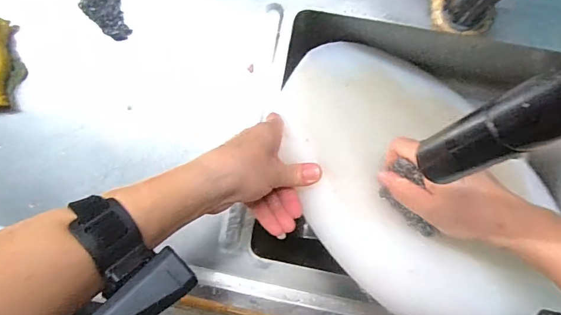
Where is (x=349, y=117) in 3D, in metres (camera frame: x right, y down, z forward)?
(0.078, -0.045, 0.480)

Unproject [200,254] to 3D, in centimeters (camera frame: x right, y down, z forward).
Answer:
(-10.9, 13.2, 56.5)

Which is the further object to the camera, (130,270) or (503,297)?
(503,297)

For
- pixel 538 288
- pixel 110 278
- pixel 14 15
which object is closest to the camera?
pixel 110 278

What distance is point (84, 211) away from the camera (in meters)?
0.274

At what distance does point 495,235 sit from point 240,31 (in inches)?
13.96

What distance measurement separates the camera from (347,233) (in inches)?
14.98

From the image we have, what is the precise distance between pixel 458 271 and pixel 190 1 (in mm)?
424

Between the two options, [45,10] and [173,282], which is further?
[45,10]

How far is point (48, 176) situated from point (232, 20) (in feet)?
0.985

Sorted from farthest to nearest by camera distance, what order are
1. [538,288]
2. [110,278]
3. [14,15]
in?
[14,15] → [538,288] → [110,278]

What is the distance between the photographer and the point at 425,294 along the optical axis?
1.258ft

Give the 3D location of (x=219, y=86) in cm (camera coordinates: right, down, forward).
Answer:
(-7.5, -8.8, 51.4)

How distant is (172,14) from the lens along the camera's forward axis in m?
0.516

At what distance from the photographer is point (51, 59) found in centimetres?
51.9

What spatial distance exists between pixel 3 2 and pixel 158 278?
450mm

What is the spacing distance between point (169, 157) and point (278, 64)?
0.578 ft

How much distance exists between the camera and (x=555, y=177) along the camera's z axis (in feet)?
1.960

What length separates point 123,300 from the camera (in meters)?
0.274

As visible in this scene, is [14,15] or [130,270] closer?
[130,270]

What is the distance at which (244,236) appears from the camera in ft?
1.674

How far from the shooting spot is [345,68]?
539mm

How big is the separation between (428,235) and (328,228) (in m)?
0.093
